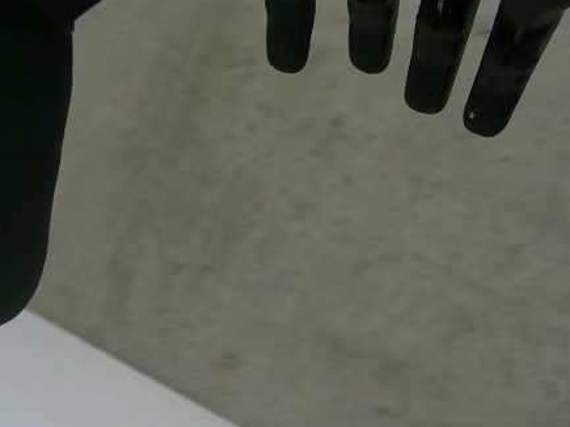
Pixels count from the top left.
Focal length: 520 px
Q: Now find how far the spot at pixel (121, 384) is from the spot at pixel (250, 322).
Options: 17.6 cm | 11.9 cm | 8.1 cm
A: 17.6 cm
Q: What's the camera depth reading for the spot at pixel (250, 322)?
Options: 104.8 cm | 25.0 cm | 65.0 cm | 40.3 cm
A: 65.0 cm
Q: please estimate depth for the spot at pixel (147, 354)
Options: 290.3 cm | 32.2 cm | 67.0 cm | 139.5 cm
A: 67.0 cm
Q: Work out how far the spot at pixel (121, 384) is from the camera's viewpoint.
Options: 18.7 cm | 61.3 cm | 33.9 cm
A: 61.3 cm
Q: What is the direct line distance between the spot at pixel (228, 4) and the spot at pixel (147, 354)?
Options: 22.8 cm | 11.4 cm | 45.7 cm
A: 45.7 cm
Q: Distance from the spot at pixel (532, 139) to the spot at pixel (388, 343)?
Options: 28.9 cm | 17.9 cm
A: 28.9 cm
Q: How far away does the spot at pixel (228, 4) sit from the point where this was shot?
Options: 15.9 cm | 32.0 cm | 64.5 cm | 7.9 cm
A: 64.5 cm
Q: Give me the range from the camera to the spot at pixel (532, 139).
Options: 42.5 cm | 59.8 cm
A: 59.8 cm
